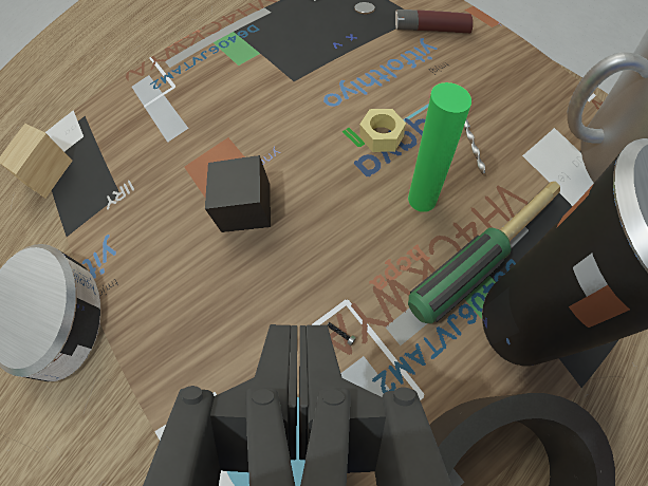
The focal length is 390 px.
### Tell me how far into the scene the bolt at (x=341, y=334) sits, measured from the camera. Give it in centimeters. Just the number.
20.1

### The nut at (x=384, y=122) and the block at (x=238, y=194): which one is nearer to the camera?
block

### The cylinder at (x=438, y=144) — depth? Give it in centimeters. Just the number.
17.0

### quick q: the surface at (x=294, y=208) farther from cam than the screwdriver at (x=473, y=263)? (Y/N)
Y

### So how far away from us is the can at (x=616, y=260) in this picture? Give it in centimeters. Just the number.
8.6

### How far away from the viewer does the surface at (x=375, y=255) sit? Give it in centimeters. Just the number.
22.1

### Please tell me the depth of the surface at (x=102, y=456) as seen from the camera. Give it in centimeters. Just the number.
18.2

